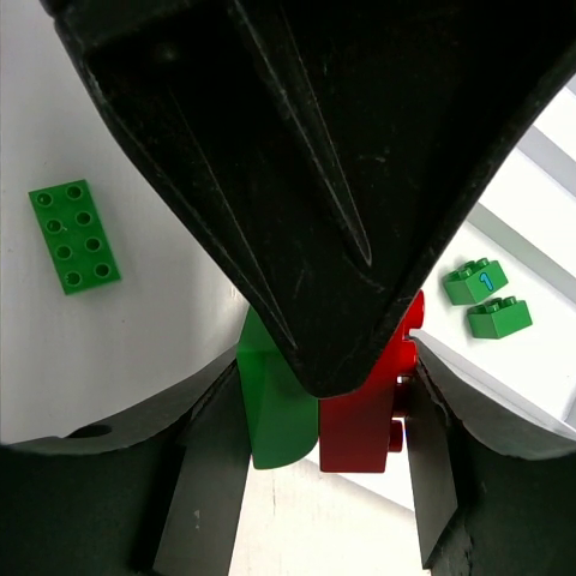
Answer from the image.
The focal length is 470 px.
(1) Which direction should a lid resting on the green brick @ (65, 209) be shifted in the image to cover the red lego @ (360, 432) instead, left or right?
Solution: right
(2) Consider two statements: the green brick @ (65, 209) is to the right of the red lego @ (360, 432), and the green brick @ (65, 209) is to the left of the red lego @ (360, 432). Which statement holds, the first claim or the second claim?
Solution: the second claim
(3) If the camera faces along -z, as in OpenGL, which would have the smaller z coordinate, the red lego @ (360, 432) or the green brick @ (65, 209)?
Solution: the green brick
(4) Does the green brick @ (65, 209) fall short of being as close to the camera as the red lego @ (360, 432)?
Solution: yes
